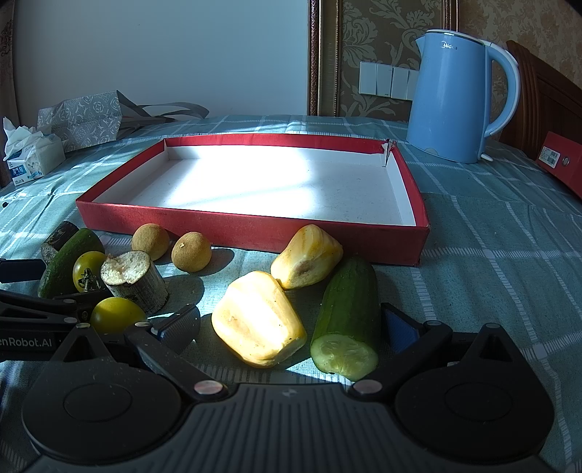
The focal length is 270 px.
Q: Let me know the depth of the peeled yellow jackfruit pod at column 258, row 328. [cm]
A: about 12.8 centimetres
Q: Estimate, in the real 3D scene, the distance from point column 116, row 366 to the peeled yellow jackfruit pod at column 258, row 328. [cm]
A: about 8.0 centimetres
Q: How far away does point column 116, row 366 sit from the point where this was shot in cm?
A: about 5.5 centimetres
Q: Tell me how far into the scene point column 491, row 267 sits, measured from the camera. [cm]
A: about 18.7 centimetres
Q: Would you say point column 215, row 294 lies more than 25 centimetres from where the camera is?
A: no
